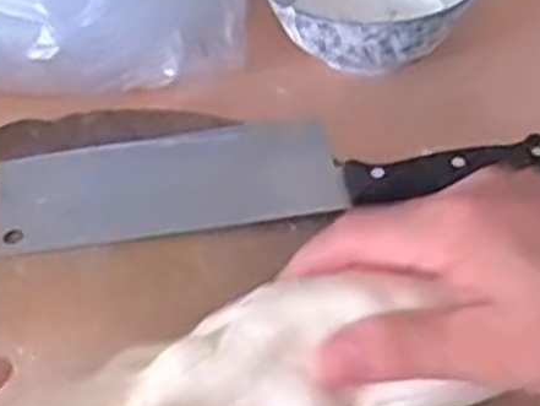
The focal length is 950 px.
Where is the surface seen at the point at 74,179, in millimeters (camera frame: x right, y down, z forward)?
(-104, -12, 505)

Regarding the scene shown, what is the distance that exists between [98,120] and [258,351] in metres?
0.302

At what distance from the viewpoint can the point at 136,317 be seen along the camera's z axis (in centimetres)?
43.9

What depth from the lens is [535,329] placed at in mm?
274

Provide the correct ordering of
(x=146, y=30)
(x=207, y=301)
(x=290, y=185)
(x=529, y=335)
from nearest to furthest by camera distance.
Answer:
(x=529, y=335) → (x=207, y=301) → (x=290, y=185) → (x=146, y=30)

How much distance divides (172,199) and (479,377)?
246 millimetres

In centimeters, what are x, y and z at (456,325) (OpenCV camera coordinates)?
(5.5, 3.6, 28.1)

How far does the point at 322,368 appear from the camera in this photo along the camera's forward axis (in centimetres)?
28.4

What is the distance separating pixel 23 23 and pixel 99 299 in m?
0.235

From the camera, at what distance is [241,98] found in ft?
2.060

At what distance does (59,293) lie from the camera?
1.478ft

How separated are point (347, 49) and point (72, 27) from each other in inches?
6.75

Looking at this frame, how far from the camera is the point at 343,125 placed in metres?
0.614

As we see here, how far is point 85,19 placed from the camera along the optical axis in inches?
23.30

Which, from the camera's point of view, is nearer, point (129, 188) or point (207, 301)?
point (207, 301)

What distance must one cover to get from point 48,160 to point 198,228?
0.101m

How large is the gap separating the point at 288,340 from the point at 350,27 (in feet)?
1.121

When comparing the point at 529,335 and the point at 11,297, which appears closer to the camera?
the point at 529,335

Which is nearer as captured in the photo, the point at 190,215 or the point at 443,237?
the point at 443,237

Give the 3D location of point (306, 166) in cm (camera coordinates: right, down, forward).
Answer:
(1.9, -1.9, 50.2)

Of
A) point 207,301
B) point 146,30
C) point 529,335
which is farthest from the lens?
point 146,30

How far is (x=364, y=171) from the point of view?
1.596 feet

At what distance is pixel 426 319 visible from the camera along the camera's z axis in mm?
282
